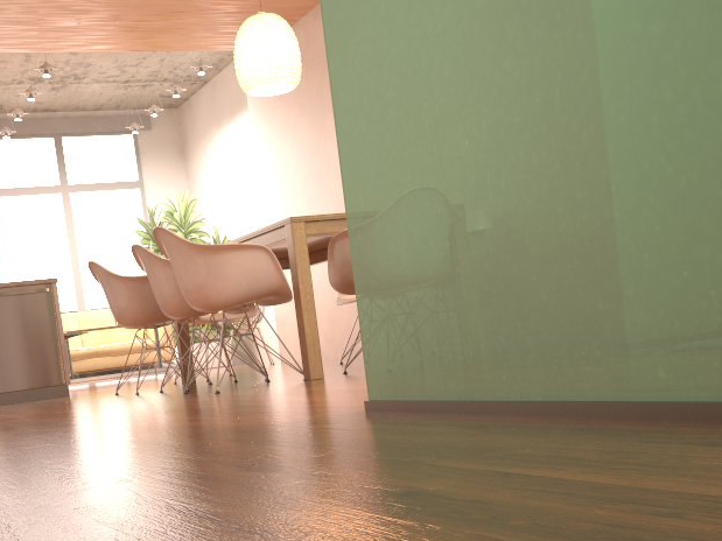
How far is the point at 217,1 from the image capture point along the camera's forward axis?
315 inches

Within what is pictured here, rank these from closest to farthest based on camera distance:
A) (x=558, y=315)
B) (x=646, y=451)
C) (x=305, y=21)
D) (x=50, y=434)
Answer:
(x=646, y=451), (x=558, y=315), (x=50, y=434), (x=305, y=21)

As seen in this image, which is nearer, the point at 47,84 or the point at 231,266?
the point at 231,266

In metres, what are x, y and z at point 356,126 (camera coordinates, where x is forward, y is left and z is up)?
(2.65, 0.01, 0.35)

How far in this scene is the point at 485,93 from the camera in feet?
7.10

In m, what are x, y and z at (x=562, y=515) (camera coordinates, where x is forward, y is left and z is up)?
(1.04, -0.20, -0.25)

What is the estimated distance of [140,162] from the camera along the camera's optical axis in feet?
43.9

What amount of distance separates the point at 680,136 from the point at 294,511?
0.90m

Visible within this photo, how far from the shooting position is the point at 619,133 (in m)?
1.84

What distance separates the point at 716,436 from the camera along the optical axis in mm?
1481

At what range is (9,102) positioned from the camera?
12.2 meters

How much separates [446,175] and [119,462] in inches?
37.0

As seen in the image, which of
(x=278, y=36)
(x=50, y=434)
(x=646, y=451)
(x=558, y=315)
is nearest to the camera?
(x=646, y=451)

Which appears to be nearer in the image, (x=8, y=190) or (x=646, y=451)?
(x=646, y=451)

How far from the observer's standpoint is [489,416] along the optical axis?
216cm

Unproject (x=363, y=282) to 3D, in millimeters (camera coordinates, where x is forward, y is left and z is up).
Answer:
(2680, -5, -33)

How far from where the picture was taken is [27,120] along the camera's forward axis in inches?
501

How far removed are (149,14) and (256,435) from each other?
6.27 metres

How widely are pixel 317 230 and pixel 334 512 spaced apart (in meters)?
4.04

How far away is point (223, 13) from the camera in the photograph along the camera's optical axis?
27.2 ft

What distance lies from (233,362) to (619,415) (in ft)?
36.6

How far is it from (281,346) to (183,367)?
2.84 metres

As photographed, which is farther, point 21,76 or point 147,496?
point 21,76
